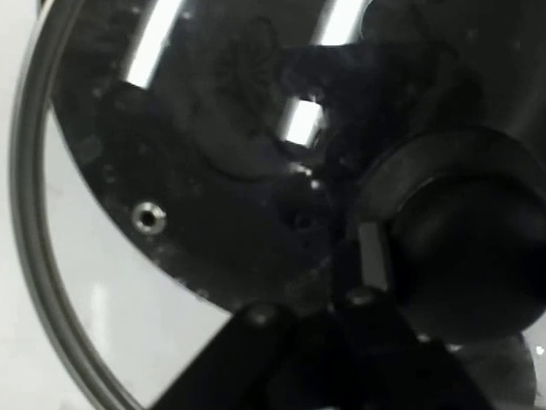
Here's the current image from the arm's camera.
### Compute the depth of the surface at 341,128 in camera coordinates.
It's 199 mm away.

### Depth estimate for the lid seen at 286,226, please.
About 208 mm.

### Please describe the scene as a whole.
A transparent lid with a metal rim and a rounded black knob fills much of the view, with a dark area visible through or reflected in the glass. Bright reflections appear near the top, and a small metal-ringed hole is visible on the left part of the glass. Dark gripper parts extend in from the bottom edge, and the surface at the left is pale.

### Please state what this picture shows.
The picture shows a close view of a glass lid with a metal rim and a black knob, with dark gripper parts at the bottom edge.

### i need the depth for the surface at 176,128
The surface at 176,128 sits about 201 mm away.

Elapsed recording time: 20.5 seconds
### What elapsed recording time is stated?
20.5 seconds

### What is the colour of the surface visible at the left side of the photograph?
White or light grey

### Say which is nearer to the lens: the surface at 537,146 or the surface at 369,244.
The nearer one is the surface at 369,244.

